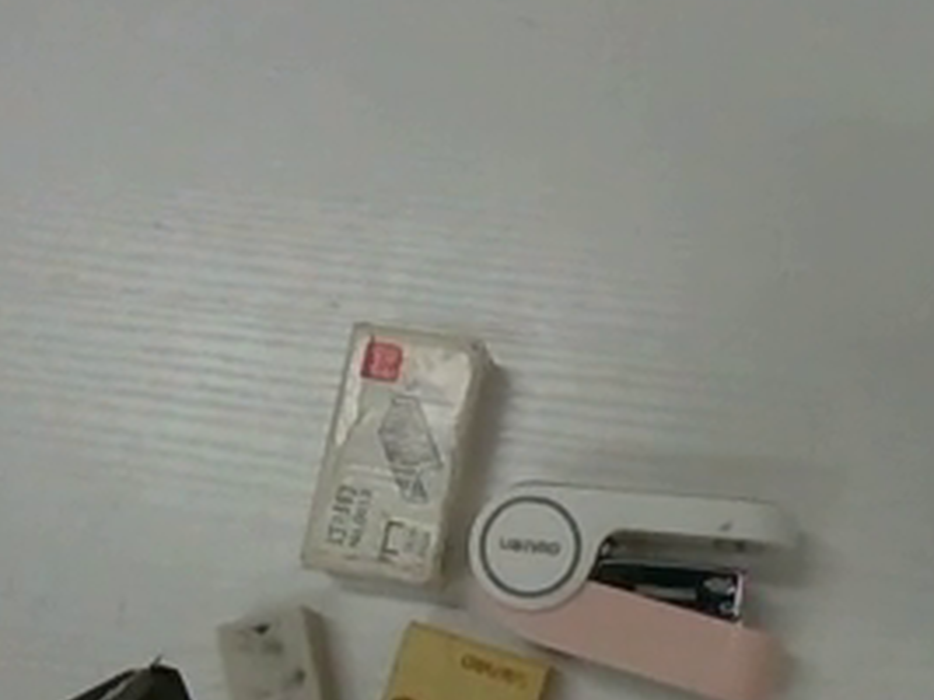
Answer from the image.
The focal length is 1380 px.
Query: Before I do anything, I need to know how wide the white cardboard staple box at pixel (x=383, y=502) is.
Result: 2.9 centimetres.
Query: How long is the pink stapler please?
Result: 5.4 centimetres.
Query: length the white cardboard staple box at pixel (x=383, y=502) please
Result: 5.4 centimetres.
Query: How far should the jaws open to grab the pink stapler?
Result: 3.5 centimetres.
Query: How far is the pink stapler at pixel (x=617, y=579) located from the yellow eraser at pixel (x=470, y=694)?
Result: 4.0 centimetres.
